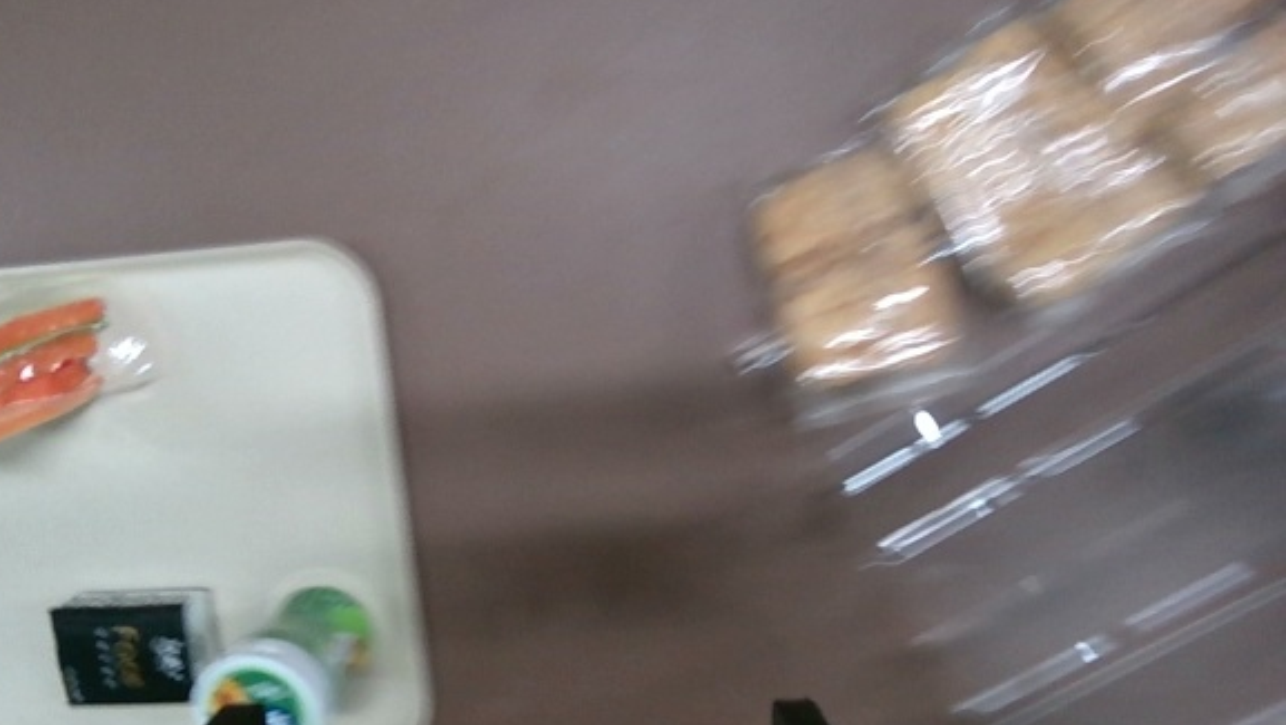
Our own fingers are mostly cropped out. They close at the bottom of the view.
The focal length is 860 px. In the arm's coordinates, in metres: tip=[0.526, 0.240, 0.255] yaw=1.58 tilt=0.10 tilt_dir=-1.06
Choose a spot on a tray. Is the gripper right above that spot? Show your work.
Tray: at (244, 478)
Going straight down, the gripper lands at: (614, 427)
Error right in the picture ≈ -0.186 m
Error up in the picture ≈ -0.024 m
Picture right, in the arm's axes = (cos(yaw), sin(yaw)) = (cos(1.58), sin(1.58)) = (-0.009, 1.000)
Picture up, in the arm's axes = (-sin(yaw), cos(yaw)) = (-1.000, -0.009)
Move = error right × picture right + error up × picture up = -0.186 × (-0.009, 1.000) + (-0.024) × (-1.000, -0.009) = (0.026, -0.186) m
New position = tip + move = (0.526, 0.240) + (0.026, -0.186) = (0.552, 0.054) m
Distance to move = √(0.026² + (-0.186)²) = 0.188 m
Lined up (within 0.02 m)? 0.188 ≥ 0.02, so no
